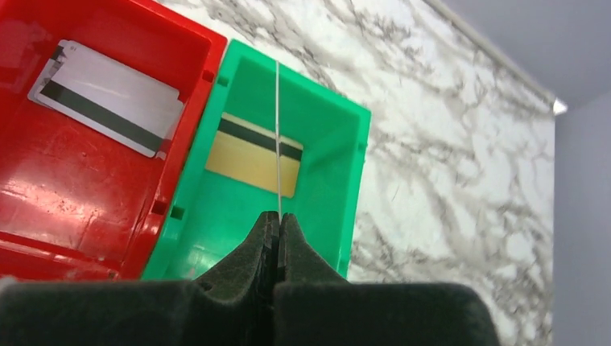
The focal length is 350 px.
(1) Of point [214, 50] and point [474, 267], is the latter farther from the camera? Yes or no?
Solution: Yes.
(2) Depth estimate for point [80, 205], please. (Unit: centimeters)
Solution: Roughly 23.1 cm.
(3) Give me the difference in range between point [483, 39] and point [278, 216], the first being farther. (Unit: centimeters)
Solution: Roughly 39.9 cm.
